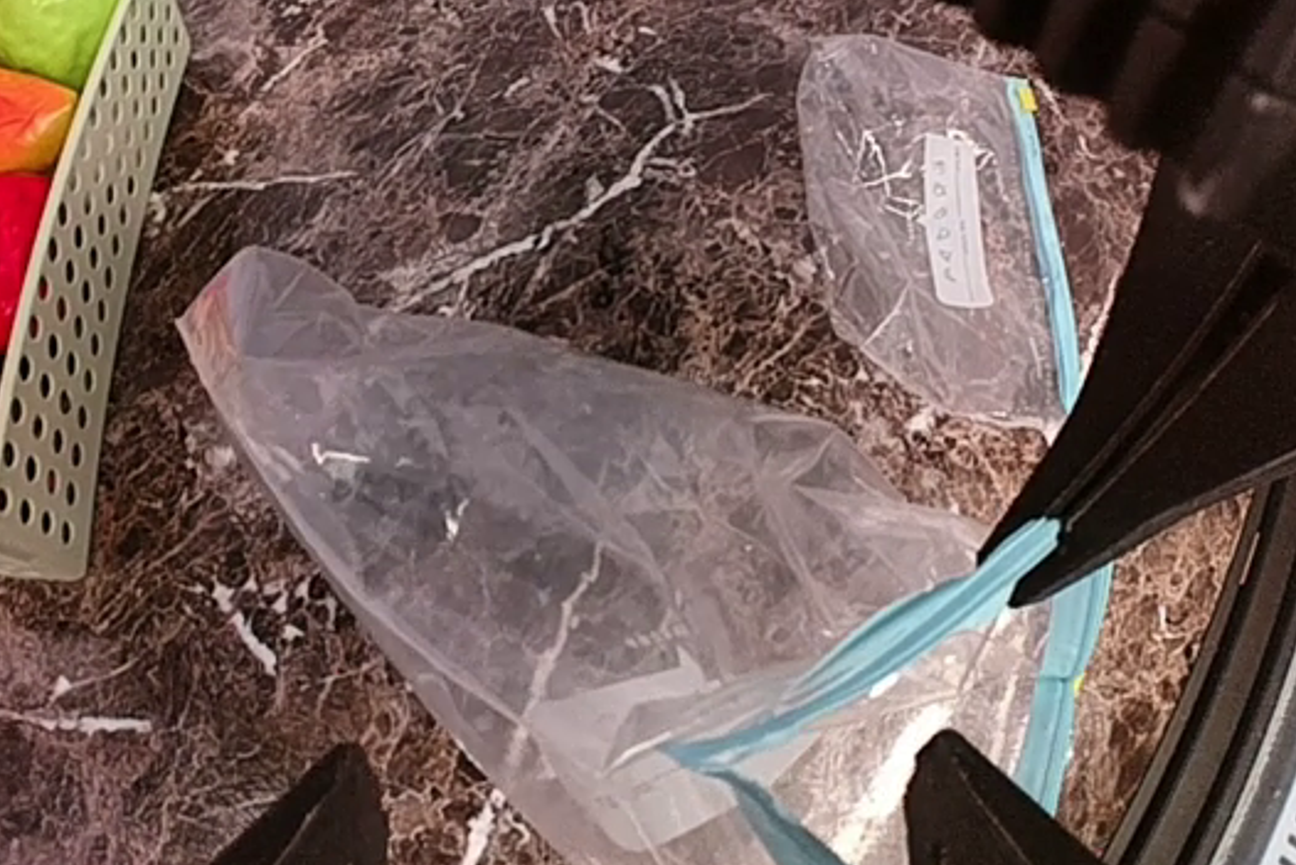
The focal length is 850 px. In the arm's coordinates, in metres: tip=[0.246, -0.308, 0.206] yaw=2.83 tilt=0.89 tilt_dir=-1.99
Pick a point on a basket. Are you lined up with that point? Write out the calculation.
Basket: pixel (104, 188)
Where the gripper would land if lowered vertically: (576, 753)
Error right in the image: about -0.194 m
Error up in the image: about 0.191 m
Image right, in the arm's axes = (cos(yaw), sin(yaw)) = (cos(2.83), sin(2.83)) = (-0.952, 0.307)
Image up, in the arm's axes = (-sin(yaw), cos(yaw)) = (-0.307, -0.952)
Move = error right * image right + error up * image up = -0.194 * (-0.952, 0.307) + 0.191 * (-0.307, -0.952) = (0.126, -0.241) m
Target = tip + move = (0.246, -0.308) + (0.126, -0.241) = (0.372, -0.549) m
Length of the move = sqrt(0.126^2 + (-0.241)^2) = 0.272 m
Lined up (within 0.02 m)? 0.272 >= 0.02, so no
